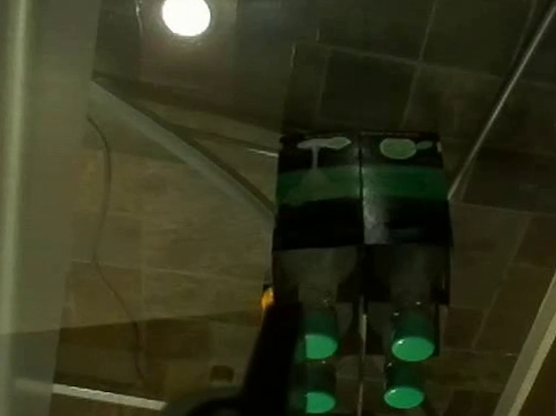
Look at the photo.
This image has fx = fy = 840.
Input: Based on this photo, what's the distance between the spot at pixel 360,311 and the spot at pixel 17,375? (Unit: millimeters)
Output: 472 mm
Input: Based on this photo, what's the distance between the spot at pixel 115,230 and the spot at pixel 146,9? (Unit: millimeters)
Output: 208 mm
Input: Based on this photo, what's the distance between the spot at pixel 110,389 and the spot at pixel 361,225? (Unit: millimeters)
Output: 454 mm
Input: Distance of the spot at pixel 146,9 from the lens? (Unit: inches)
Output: 22.0 in from the camera.
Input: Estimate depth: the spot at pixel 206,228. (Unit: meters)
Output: 0.692 m, roughly.
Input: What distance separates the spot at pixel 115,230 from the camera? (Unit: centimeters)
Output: About 69.8 cm from the camera.
